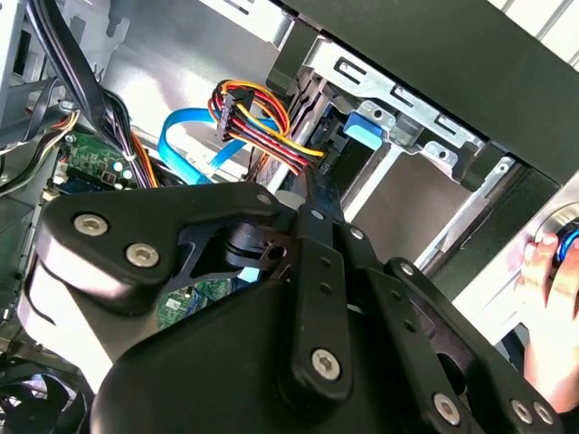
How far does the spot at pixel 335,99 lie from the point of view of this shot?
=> The depth of the spot at pixel 335,99 is 16 cm.
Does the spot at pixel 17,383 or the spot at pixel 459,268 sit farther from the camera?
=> Between the spot at pixel 17,383 and the spot at pixel 459,268, the greater distance from the camera belongs to the spot at pixel 17,383.
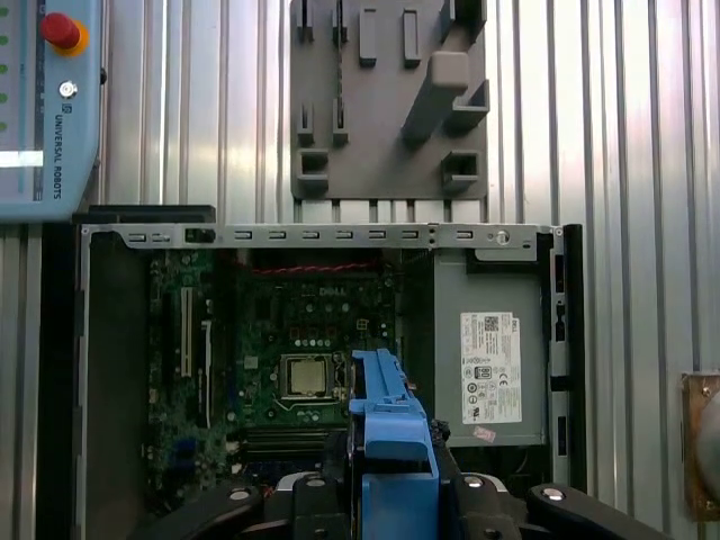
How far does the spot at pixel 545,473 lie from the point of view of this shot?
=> The depth of the spot at pixel 545,473 is 31 cm.
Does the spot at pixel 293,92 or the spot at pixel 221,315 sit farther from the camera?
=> Between the spot at pixel 293,92 and the spot at pixel 221,315, the greater distance from the camera belongs to the spot at pixel 293,92.
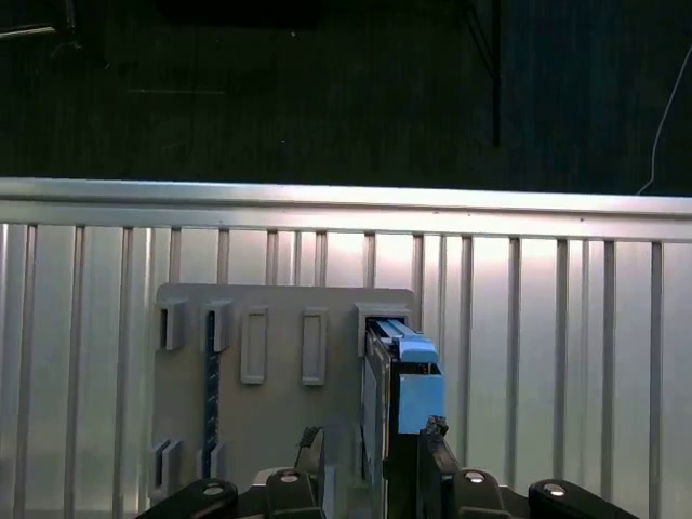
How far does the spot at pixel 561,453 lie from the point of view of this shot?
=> The depth of the spot at pixel 561,453 is 35 cm.
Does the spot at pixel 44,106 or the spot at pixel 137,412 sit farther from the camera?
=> Between the spot at pixel 44,106 and the spot at pixel 137,412, the greater distance from the camera belongs to the spot at pixel 44,106.
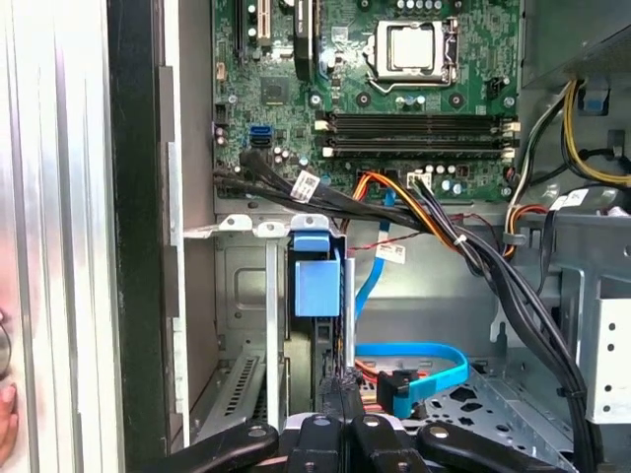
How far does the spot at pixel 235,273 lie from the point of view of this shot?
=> The depth of the spot at pixel 235,273 is 34 cm.
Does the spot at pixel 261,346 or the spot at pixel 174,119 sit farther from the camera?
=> Between the spot at pixel 261,346 and the spot at pixel 174,119, the greater distance from the camera belongs to the spot at pixel 261,346.
